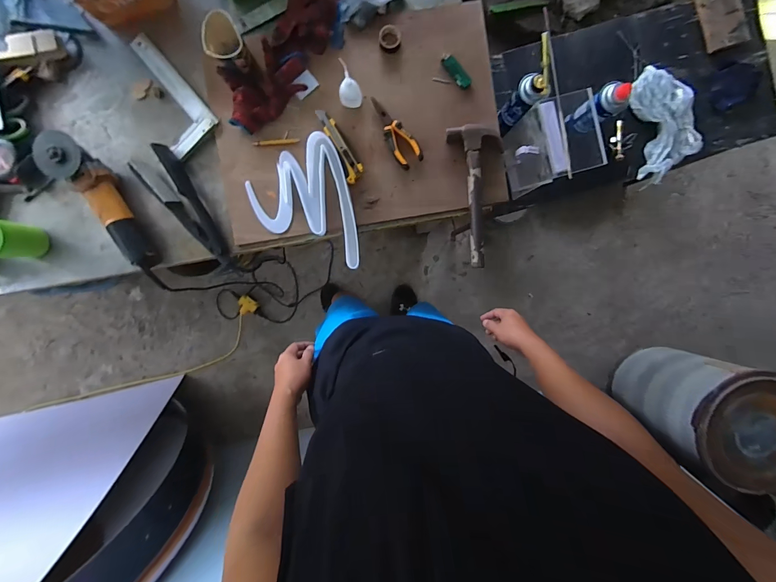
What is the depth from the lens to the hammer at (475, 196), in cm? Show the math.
Edges: (456, 127), (482, 267)
True span parallel to the image plane ≈ 29.6 cm
Span in pixels = √((482 − 456)² + (267 − 127)²) = 142 px
Focal length ≈ 340 px
Depth = focal length × true span ÷ span in pixels = 340 × 29.6 ÷ 142 = 70.9 cm
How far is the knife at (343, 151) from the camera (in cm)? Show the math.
Edges: (322, 110), (356, 182)
True span parallel to the image plane ≈ 16.9 cm
Span in pixels = √((356 − 322)² + (182 − 110)²) = 80 px
Depth = focal length × true span ÷ span in pixels = 340 × 16.9 ÷ 80 = 71.8 cm
